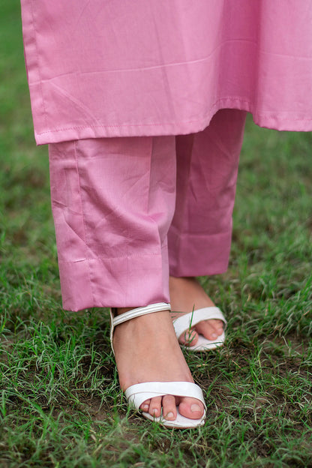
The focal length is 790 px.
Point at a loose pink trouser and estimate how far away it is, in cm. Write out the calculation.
Location: (142, 211)
Edges: (60, 273), (243, 130)
Span in pixels = sqrt((243 - 60)**2 + (273 - 130)**2) = 232 px
True span ~ 30.5 cm
Distance from the camera = focal length * true span / span in pixels = 790 * 30.5 / 232 = 103.9 cm
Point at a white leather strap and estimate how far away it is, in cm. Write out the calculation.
Location: (162, 391)
Edges: (124, 393), (201, 389)
Span in pixels = sqrt((201 - 124)**2 + (393 - 389)**2) = 77 px
True span ~ 10.1 cm
Distance from the camera = focal length * true span / span in pixels = 790 * 10.1 / 77 = 103.6 cm
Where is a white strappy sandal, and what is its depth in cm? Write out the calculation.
Location: (158, 386)
Edges: (128, 311), (181, 427)
Span in pixels = sqrt((181 - 128)**2 + (427 - 311)**2) = 128 px
True span ~ 16.7 cm
Distance from the camera = focal length * true span / span in pixels = 790 * 16.7 / 128 = 103.1 cm
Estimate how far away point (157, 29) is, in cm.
94.0
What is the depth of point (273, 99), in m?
1.015
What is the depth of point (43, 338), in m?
1.157
